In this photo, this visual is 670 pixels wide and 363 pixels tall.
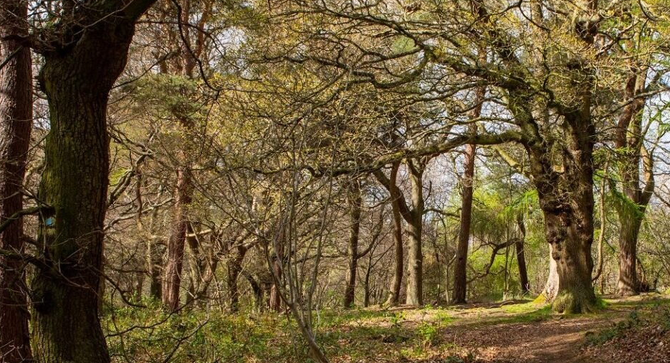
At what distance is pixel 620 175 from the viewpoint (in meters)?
14.7

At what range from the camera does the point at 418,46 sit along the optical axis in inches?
413

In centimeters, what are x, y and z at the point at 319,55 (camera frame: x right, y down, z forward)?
(-16, -177, 1020)

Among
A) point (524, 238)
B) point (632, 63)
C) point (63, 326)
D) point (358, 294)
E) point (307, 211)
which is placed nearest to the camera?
point (63, 326)

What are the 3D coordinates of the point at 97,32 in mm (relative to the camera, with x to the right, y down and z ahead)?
(-1252, -807, 4201)

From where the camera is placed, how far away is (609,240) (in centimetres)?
2328

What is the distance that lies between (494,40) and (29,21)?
7.46 metres

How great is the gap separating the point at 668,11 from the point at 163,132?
9.22 meters

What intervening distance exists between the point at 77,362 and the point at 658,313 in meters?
7.50

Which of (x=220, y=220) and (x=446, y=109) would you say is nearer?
(x=446, y=109)

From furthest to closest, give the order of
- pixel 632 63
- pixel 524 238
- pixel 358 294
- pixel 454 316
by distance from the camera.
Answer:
1. pixel 358 294
2. pixel 524 238
3. pixel 454 316
4. pixel 632 63

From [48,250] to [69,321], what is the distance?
0.41 m

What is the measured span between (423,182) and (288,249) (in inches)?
651

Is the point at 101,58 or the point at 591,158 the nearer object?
the point at 101,58

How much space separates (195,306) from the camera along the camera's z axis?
12.2 m

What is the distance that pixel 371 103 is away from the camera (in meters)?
10.6

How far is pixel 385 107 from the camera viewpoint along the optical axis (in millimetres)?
10775

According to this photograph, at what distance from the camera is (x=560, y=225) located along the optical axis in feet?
39.0

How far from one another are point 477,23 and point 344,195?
3.16 meters

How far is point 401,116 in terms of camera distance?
36.6ft

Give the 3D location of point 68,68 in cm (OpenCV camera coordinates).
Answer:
(-141, -61, 423)

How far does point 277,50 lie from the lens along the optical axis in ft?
35.2

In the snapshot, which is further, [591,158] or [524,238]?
[524,238]
